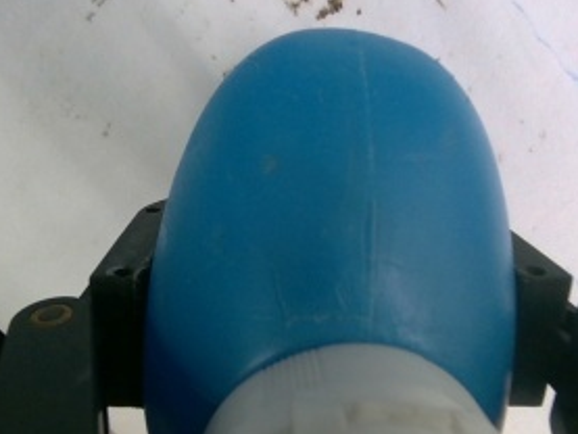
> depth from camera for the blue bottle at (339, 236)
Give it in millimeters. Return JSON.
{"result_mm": 69}
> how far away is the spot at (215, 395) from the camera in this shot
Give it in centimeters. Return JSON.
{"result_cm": 6.5}
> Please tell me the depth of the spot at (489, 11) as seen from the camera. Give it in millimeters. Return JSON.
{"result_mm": 201}
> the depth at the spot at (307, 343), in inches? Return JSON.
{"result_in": 2.5}
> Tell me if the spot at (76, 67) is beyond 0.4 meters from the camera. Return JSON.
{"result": false}
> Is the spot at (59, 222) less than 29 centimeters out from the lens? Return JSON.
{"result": true}
